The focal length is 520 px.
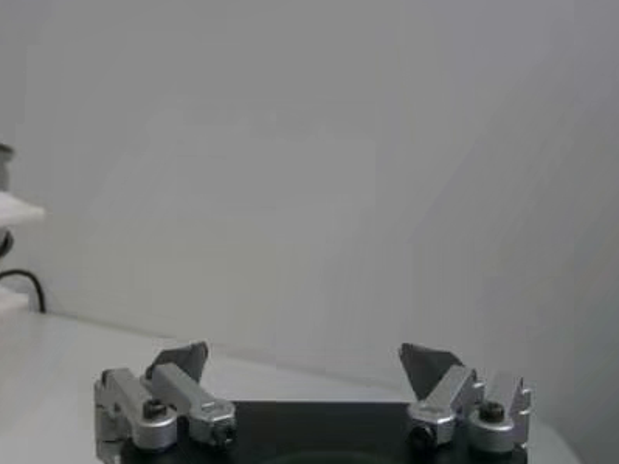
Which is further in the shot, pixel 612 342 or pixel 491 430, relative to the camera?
pixel 612 342

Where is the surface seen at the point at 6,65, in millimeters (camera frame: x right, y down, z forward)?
(-376, -206, 616)

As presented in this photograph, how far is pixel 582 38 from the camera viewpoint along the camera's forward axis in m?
0.527

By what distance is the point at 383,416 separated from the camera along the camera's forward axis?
0.166m

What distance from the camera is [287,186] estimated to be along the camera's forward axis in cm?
58.5

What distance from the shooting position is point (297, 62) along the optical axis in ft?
1.853

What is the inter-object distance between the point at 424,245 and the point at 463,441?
0.430m

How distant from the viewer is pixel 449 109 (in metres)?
0.551

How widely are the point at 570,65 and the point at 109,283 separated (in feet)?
1.871

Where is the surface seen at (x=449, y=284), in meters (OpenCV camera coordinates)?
(0.154, 0.059, 0.579)

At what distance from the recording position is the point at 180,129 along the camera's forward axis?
0.599 meters

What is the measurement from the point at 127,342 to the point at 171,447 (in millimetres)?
489

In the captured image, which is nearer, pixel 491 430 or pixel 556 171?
pixel 491 430

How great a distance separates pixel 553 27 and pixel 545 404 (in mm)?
403

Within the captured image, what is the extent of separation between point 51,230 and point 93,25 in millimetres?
255

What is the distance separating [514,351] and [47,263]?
0.572 m

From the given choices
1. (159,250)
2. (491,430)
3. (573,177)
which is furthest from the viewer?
(159,250)

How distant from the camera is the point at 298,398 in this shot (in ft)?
1.741

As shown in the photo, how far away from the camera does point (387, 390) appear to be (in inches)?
23.11

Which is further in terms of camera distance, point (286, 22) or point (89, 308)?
point (89, 308)

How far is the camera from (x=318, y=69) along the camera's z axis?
0.562 m

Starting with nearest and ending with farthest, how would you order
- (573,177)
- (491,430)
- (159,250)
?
(491,430) < (573,177) < (159,250)

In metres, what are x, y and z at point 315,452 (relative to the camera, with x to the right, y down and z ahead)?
(0.002, 0.062, 0.143)
